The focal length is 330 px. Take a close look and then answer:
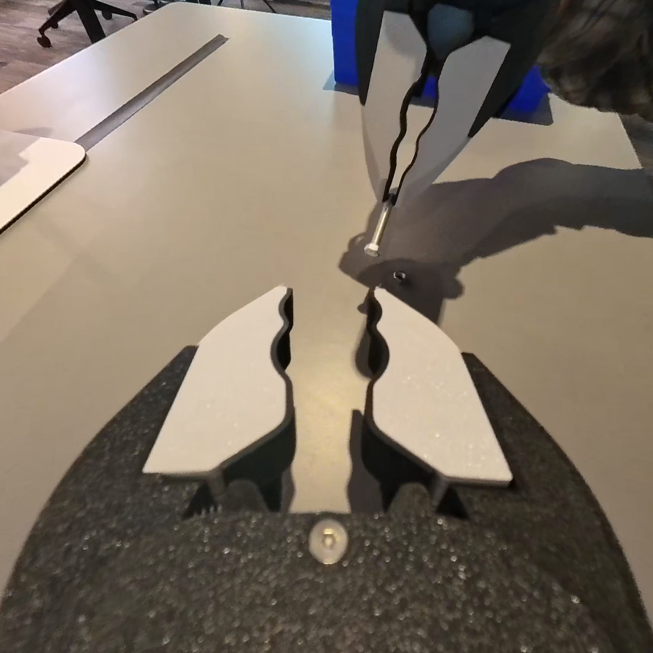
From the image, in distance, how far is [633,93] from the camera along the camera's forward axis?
9.35 inches

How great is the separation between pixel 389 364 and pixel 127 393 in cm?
18.5

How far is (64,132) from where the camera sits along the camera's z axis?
36.2 cm

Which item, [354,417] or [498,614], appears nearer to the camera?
[498,614]

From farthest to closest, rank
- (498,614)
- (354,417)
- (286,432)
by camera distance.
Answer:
1. (354,417)
2. (286,432)
3. (498,614)

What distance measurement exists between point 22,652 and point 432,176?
0.733 feet

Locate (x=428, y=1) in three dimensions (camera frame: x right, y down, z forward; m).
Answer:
(0.049, -0.155, 0.150)

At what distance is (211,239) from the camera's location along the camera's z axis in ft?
0.91

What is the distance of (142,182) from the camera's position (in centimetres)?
31.8

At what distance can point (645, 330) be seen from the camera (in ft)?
0.77

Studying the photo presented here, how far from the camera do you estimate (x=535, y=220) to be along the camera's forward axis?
298mm

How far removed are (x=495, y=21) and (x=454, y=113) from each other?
0.125ft

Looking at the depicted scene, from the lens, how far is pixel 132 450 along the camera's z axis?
0.07 m

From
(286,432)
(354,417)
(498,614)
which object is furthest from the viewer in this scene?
(354,417)

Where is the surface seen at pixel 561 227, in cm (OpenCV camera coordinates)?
(21.7, -9.2, 29.3)

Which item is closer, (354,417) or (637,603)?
(637,603)

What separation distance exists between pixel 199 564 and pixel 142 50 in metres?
0.68

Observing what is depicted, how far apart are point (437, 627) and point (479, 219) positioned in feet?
1.04

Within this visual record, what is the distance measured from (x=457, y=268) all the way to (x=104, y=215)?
31.1cm

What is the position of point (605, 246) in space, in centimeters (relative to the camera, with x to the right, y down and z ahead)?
(24.7, -7.1, 28.1)

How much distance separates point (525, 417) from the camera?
0.07 m

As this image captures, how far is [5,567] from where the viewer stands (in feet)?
0.53
